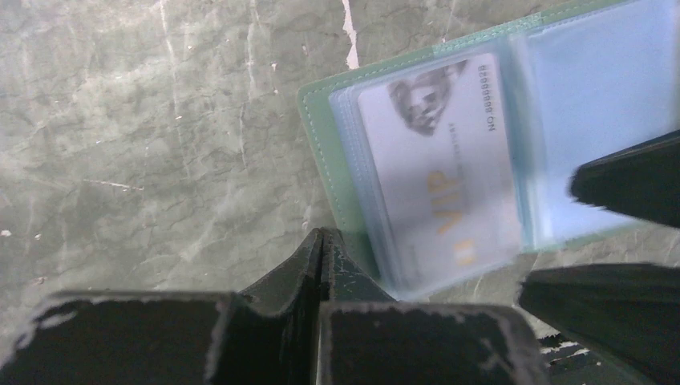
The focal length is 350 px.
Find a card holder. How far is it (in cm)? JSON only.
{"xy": [584, 55], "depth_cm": 13.6}
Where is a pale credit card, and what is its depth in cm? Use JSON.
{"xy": [433, 119], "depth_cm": 13.0}
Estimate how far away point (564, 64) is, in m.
0.136
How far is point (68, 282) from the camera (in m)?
0.145
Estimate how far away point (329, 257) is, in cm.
10.7
